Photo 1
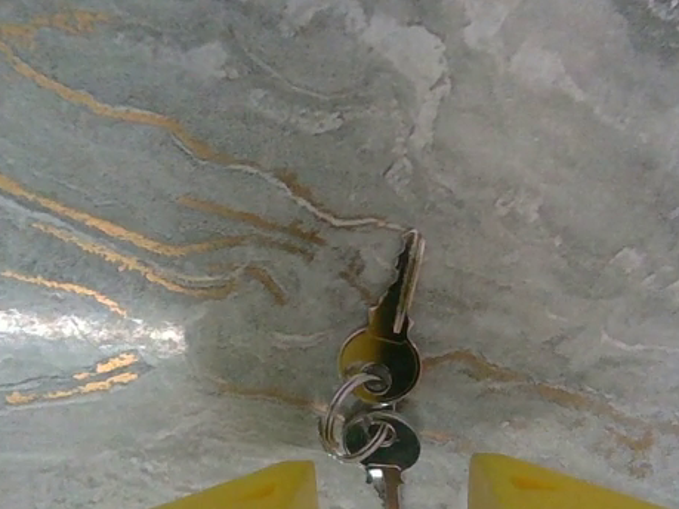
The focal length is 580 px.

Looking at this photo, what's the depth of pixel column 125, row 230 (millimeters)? ~88 mm.
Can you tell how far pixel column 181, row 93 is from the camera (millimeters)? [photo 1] ~82 mm.
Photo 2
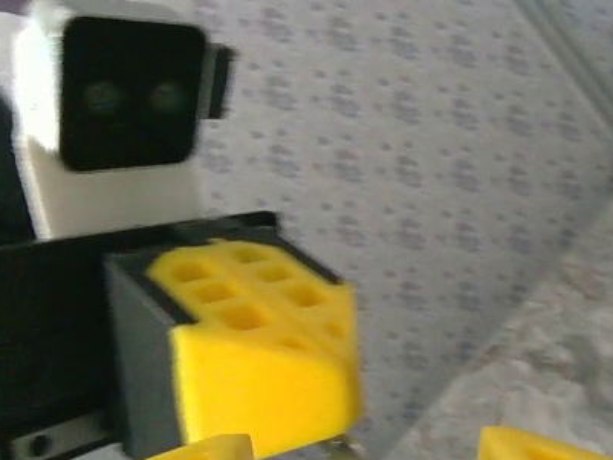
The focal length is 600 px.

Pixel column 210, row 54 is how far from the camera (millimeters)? ~162 mm.
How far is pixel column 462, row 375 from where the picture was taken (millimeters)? ~762 mm.
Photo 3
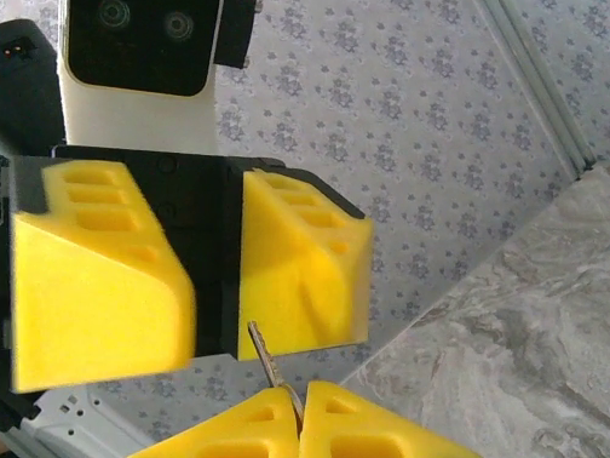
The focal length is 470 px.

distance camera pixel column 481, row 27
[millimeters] ~775 mm.
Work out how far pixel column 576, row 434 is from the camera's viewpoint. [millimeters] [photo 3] ~455 mm.
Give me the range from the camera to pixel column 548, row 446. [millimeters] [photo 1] ~104 mm.
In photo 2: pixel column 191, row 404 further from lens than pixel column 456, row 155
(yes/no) No.
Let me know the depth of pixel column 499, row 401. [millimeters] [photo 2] ~670 mm.
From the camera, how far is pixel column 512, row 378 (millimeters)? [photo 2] ~681 mm.
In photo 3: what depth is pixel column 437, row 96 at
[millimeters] ~778 mm.
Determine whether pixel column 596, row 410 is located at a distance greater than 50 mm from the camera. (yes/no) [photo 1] Yes.
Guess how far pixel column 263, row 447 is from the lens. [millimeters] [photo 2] ~111 mm.
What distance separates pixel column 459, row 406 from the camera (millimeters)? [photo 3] ~571 mm.
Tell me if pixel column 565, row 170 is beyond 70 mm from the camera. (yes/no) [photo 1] Yes.
